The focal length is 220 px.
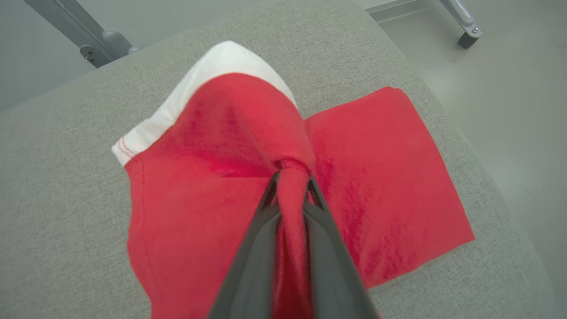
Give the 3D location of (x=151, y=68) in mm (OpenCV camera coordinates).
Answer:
(-143, -99, 235)

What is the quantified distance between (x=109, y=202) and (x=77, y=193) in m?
0.034

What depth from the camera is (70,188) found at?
0.639ft

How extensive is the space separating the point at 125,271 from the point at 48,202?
0.102 m

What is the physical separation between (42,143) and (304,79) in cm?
27.6

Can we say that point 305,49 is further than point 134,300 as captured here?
Yes

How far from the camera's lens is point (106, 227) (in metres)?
0.185

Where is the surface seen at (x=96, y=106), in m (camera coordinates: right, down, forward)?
(-0.193, -0.055, 0.220)

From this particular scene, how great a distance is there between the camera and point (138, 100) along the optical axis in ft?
0.729

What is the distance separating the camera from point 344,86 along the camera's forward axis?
21.8 centimetres

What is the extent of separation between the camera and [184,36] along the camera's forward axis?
9.83 inches

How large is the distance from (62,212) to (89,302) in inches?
3.30

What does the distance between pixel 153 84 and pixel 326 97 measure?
7.16 inches

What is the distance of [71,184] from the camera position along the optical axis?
19.6cm

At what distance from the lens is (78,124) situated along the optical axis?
0.214 metres

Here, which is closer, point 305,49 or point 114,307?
point 114,307

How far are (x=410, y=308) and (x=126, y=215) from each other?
0.249 m

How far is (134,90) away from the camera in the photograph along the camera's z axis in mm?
226

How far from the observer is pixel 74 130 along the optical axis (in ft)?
0.697

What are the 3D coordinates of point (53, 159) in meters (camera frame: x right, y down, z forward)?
(-0.224, 0.001, 0.204)
